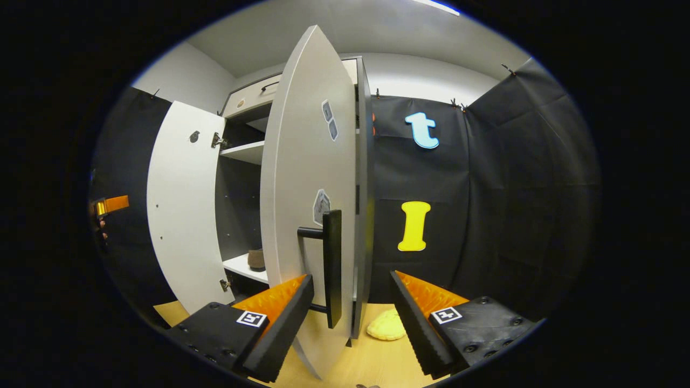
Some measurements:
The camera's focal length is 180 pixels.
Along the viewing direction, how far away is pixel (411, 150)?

Pixel (411, 150) sits about 36.0 in away.

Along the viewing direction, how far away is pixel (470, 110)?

Pixel (470, 110) sits about 31.5 in away.

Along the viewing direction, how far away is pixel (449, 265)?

Pixel (449, 265) sits about 33.8 in away.

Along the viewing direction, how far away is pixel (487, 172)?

Pixel (487, 172) sits about 28.5 in away.

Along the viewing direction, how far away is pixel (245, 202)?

Pixel (245, 202) sits about 25.4 in away.

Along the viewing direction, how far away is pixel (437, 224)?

Pixel (437, 224) sits about 34.7 in away.

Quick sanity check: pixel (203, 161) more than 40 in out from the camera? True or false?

False

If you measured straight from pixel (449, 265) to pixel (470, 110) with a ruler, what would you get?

46.3 in

